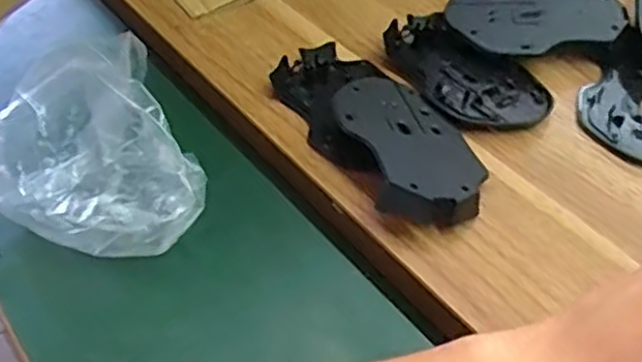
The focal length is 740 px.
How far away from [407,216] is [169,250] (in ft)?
0.456

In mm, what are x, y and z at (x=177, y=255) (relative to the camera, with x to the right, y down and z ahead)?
(-83, 43, 423)

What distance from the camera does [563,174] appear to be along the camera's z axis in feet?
1.394

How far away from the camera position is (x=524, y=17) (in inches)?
19.55

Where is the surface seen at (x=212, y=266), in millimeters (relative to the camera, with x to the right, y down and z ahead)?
(-62, 48, 418)

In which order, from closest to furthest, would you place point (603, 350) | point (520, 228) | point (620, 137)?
point (603, 350) < point (520, 228) < point (620, 137)

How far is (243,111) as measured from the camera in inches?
18.56

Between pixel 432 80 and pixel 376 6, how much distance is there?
0.333 ft

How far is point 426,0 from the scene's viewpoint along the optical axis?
55.1 centimetres

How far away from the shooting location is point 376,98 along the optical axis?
0.444 m

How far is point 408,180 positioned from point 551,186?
8.8 centimetres

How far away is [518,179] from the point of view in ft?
1.372

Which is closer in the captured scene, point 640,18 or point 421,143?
point 421,143

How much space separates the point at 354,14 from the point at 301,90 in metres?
0.097

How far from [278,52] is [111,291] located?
0.192m

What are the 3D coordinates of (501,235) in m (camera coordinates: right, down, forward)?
(0.095, 0.029, 0.394)

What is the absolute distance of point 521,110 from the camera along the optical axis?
45.9 cm

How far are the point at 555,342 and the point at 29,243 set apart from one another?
1.005 ft

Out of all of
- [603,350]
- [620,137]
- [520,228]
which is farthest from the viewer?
[620,137]

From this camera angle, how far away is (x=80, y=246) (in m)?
0.424

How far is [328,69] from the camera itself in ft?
1.594

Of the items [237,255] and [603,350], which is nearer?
[603,350]

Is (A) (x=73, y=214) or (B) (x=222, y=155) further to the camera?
(B) (x=222, y=155)
